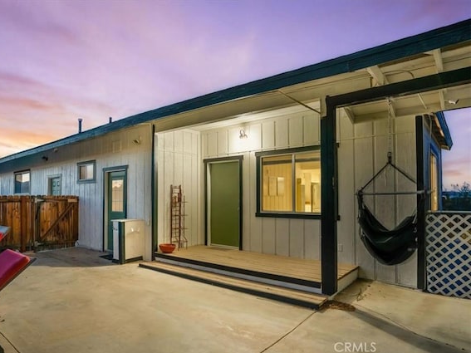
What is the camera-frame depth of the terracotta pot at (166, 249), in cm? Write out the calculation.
Edge pixels: (158, 247), (175, 247)
Real size across the line of sight ≈ 35.3 cm
Apparent size = 175 − 158 = 17 px
Focal length ≈ 290 px
Distance from the camera = focal length × real size / apparent size = 290 × 35.3 / 17 = 602.2 cm
